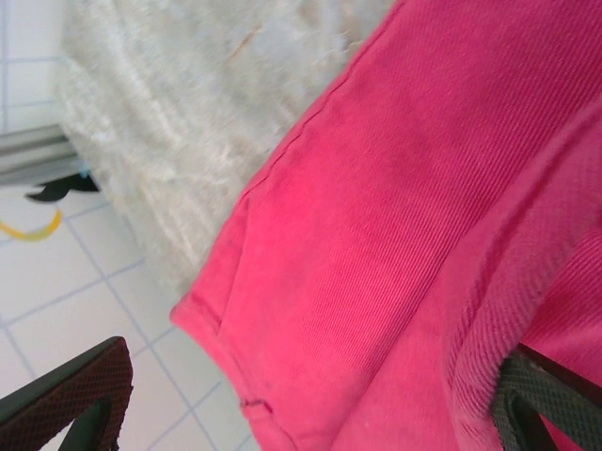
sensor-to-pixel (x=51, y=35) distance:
11.4 in
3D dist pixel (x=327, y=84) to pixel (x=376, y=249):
3.0 in
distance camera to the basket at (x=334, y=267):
Not visible
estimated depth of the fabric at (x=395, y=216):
6.1 in
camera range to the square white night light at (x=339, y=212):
Not visible
